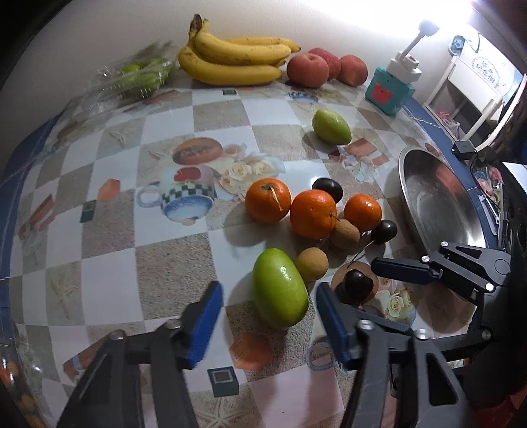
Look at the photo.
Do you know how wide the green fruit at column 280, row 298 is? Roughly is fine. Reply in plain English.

Maybe 34 millimetres.

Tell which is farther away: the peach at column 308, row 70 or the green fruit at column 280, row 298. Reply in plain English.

I think the peach.

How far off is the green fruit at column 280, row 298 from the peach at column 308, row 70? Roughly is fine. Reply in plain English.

Best guess: 338 millimetres.

